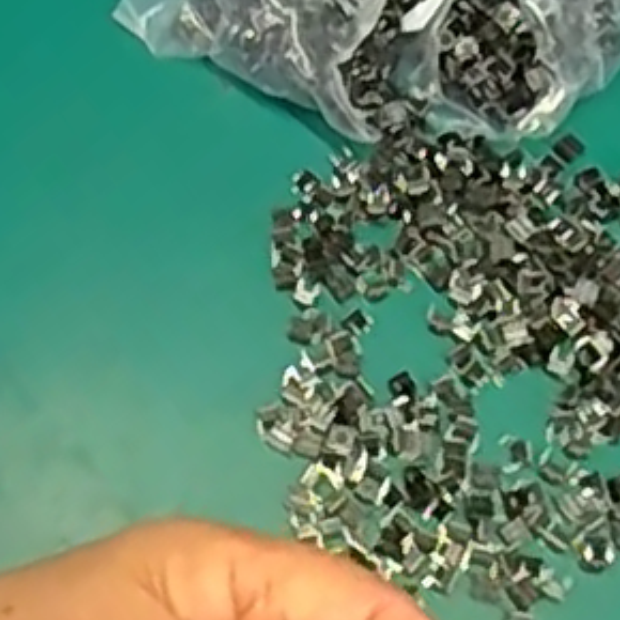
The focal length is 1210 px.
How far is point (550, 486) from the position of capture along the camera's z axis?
12.49 inches

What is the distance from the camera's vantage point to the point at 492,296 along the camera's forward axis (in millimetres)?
333

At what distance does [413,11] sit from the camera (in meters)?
0.349

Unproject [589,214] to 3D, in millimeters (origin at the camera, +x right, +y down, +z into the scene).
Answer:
(76, -27, 342)

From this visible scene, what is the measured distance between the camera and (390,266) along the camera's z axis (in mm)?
337

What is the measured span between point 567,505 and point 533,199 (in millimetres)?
83

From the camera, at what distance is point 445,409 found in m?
0.323

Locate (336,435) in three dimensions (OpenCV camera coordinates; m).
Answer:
(0.006, 0.032, 0.318)

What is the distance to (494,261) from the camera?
335 mm

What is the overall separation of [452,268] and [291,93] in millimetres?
67

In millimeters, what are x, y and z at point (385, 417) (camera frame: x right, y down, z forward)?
(19, 28, 320)

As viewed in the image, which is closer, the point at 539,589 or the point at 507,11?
the point at 539,589

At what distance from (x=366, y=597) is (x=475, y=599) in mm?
81

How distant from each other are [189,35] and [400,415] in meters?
0.130

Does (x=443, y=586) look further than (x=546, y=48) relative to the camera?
No

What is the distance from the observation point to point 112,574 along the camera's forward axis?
9.01 inches

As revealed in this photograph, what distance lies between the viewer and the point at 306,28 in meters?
0.342

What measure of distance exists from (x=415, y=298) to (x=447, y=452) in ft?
0.141

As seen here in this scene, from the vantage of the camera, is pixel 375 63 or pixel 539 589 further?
pixel 375 63

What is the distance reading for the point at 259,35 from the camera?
1.135 ft
